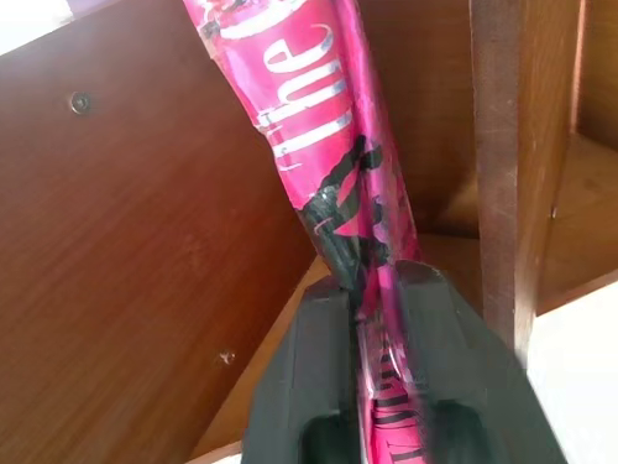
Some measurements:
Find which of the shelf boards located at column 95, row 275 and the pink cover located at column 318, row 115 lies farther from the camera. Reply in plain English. The shelf boards is further away.
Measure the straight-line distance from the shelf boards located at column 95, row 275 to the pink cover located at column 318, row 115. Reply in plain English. My estimate is 12.5 cm.
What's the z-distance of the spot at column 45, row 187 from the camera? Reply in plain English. Approximately 15.2 cm.
